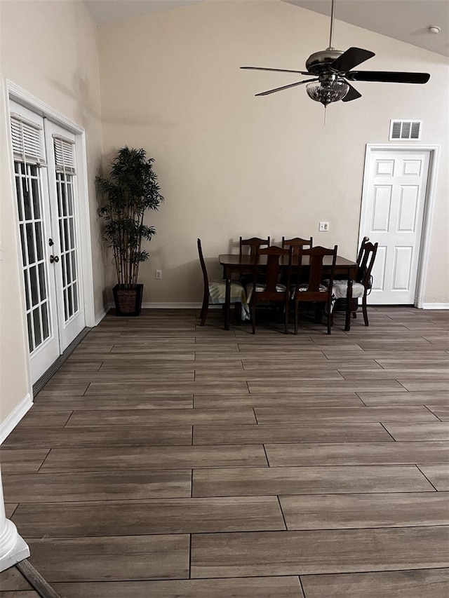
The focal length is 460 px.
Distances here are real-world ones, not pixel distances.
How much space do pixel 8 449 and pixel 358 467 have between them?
1978 millimetres

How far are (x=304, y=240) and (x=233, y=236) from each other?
90 cm

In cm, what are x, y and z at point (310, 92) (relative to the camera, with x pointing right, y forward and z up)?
(68, 362, 164)

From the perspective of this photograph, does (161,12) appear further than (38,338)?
Yes

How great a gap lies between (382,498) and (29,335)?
260 cm

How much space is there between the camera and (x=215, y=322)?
537cm

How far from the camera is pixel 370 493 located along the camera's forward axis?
89.5 inches

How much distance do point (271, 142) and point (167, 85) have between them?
1.45 m

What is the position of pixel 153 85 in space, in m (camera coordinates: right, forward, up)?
(-0.86, 5.52, 2.59)

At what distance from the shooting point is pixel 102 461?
2.51 metres

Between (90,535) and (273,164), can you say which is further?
(273,164)

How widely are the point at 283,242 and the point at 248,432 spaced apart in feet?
10.9

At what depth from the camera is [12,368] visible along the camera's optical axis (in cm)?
289

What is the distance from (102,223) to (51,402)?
2.93 meters

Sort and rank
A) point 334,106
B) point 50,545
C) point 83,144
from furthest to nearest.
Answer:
point 334,106 → point 83,144 → point 50,545

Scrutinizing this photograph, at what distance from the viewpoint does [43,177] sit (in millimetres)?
3695

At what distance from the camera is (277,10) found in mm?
5418

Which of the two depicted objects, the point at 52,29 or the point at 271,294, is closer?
the point at 52,29

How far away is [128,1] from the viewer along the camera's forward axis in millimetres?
4996

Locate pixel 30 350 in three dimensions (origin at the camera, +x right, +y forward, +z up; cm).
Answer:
(-144, 338, -38)

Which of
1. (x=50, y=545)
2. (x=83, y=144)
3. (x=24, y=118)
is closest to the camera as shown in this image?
(x=50, y=545)

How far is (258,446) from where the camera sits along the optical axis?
106 inches

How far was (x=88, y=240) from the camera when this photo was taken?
16.3ft
